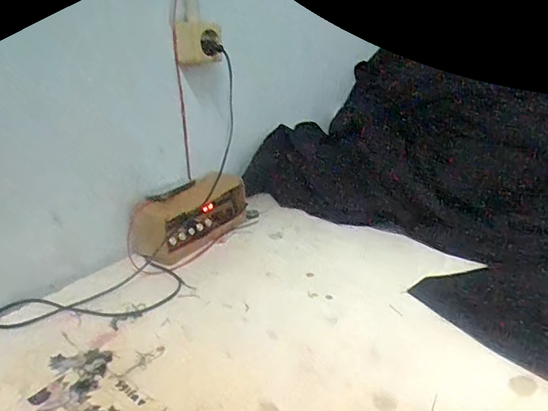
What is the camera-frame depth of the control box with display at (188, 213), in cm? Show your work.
Edge pixels: (129, 244), (245, 196)
Actual span parallel to the image plane: about 19.6 cm
Span in pixels = sqrt((245 - 129)^2 + (244 - 196)^2) = 126 px
Focal length: about 470 px
Depth = focal length * actual span / span in pixels = 470 * 19.6 / 126 = 73.1 cm
